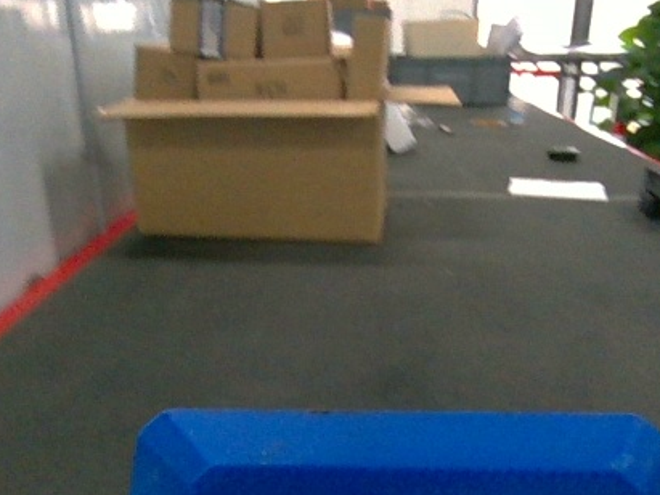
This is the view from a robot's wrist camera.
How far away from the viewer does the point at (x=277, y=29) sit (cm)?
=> ~114.6 centimetres
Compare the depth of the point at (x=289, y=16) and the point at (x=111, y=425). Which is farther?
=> the point at (x=289, y=16)
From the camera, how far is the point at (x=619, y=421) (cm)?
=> ~8.2 centimetres
